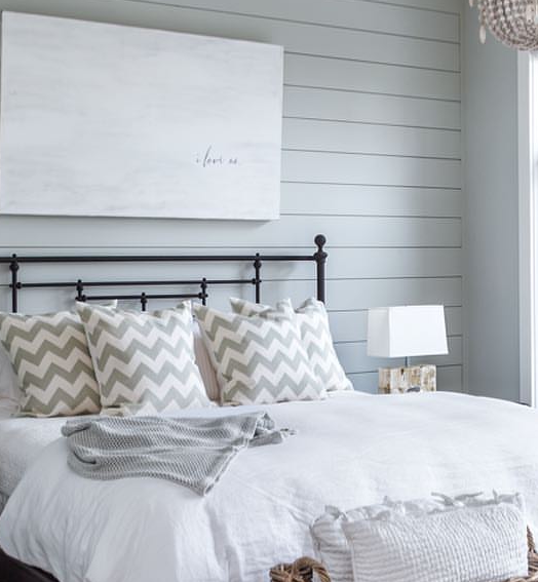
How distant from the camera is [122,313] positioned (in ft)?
14.0

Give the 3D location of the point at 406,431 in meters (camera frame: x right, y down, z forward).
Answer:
(0.44, 0.45, 3.47)

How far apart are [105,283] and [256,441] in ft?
5.24

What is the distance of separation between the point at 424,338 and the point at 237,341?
1.06m

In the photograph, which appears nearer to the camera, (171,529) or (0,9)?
(171,529)

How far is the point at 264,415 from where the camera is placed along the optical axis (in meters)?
3.63

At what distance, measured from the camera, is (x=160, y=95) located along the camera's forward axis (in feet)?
15.5

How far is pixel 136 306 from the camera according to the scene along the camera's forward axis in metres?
4.71

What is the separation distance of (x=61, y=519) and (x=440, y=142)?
3.34m

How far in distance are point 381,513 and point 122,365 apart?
1649 millimetres

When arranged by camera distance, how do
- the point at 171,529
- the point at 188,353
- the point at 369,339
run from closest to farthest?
the point at 171,529 < the point at 188,353 < the point at 369,339

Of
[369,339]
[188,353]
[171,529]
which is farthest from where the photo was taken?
[369,339]

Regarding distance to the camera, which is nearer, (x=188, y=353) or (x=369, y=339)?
(x=188, y=353)

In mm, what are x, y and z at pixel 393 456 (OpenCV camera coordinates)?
(372, 493, 3261)

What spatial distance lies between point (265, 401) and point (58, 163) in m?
1.30

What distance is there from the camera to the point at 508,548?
2.66m

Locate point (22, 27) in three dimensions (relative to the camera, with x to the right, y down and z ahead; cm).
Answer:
(-99, -106, 438)

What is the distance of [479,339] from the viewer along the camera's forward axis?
567 cm

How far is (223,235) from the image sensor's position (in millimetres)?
4978

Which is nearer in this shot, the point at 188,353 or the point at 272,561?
the point at 272,561

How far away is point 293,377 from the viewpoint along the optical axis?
4.40 m

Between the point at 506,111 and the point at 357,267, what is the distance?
1.09 m

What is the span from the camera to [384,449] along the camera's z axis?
10.8ft
